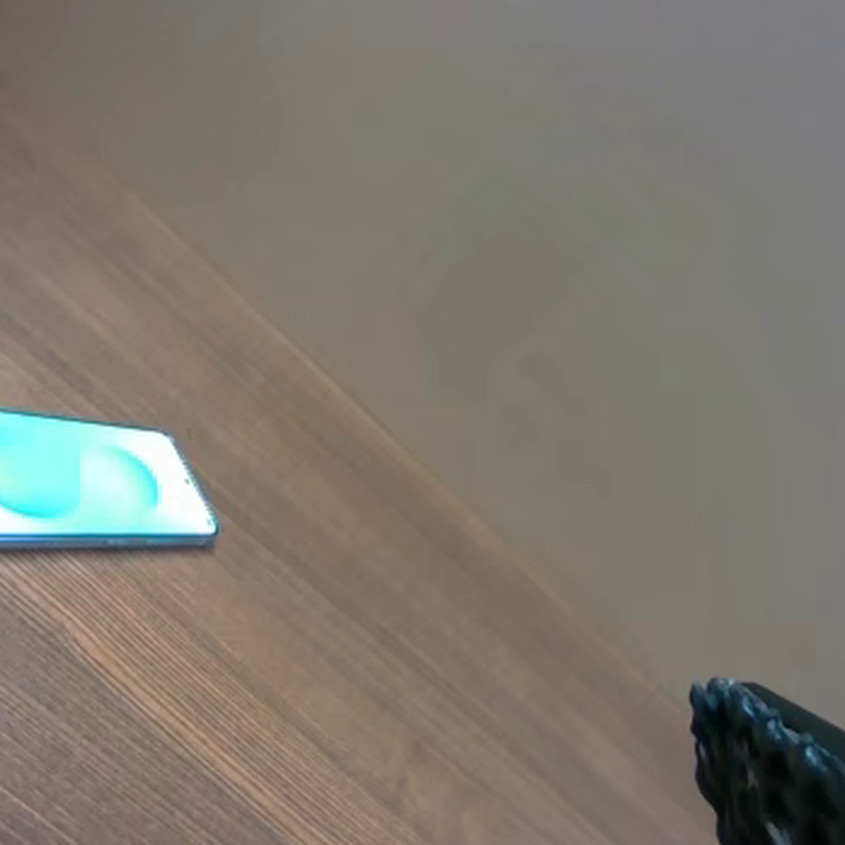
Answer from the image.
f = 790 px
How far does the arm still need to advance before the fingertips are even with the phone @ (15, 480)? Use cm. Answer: 20.4 centimeters
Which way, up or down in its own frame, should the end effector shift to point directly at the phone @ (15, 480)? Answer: down
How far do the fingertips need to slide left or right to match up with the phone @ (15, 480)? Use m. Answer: left 0.135 meters
